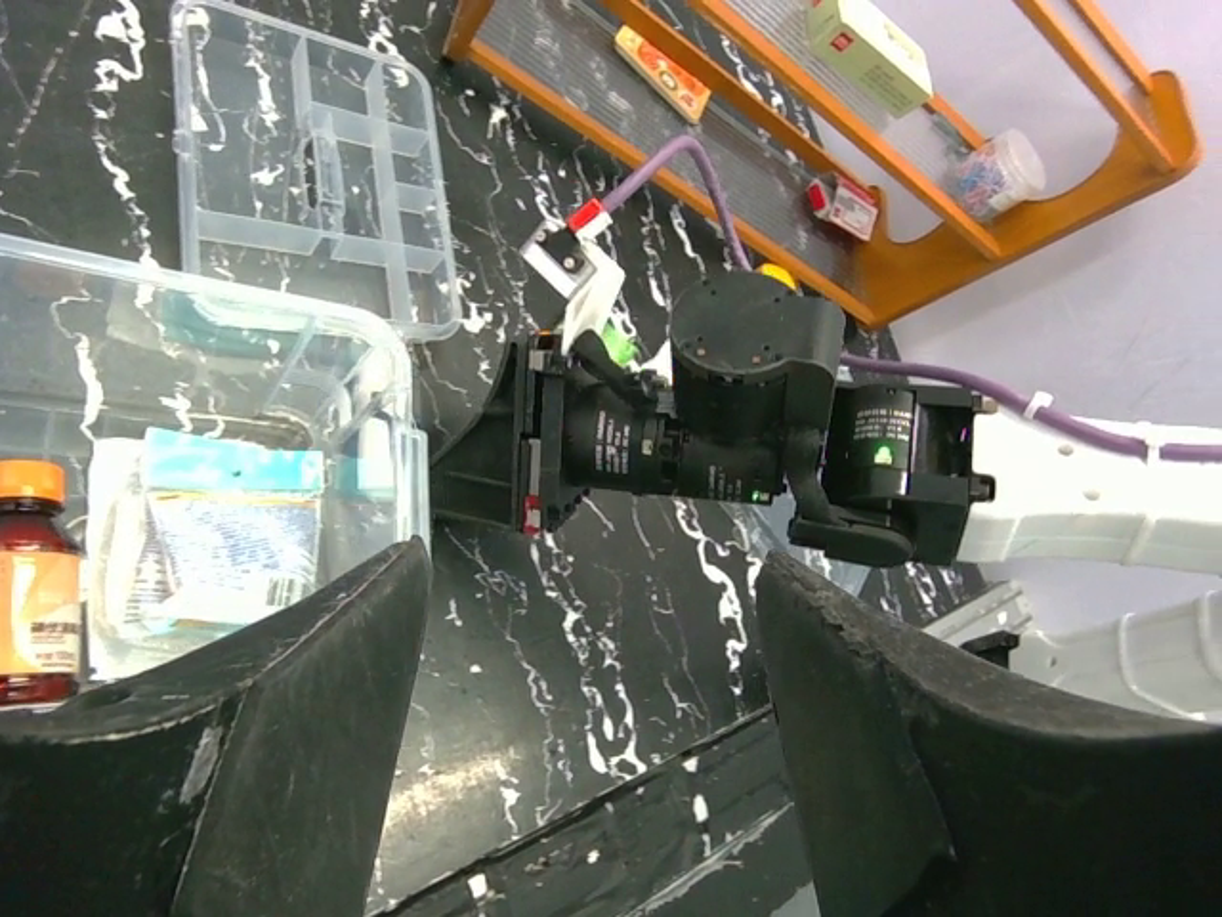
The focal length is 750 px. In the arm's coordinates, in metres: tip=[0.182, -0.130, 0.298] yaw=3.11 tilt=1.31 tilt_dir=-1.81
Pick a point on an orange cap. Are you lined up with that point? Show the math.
Orange cap: pixel (31, 478)
Going straight down, the gripper lands at: (248, 670)
Error right in the picture ≈ -0.104 m
Error up in the picture ≈ 0.067 m
Picture right, in the arm's axes = (cos(yaw), sin(yaw)) = (cos(3.11), sin(3.11)) = (-1.000, 0.032)
Picture up, in the arm's axes = (-sin(yaw), cos(yaw)) = (-0.032, -1.000)
Move = error right * picture right + error up * picture up = -0.104 * (-1.000, 0.032) + 0.067 * (-0.032, -1.000) = (0.102, -0.070) m
New position = tip + move = (0.182, -0.130) + (0.102, -0.070) = (0.284, -0.200) m
Distance to move = sqrt(0.102^2 + (-0.070)^2) = 0.124 m
Lined up (within 0.02 m)? 0.124 >= 0.02, so no
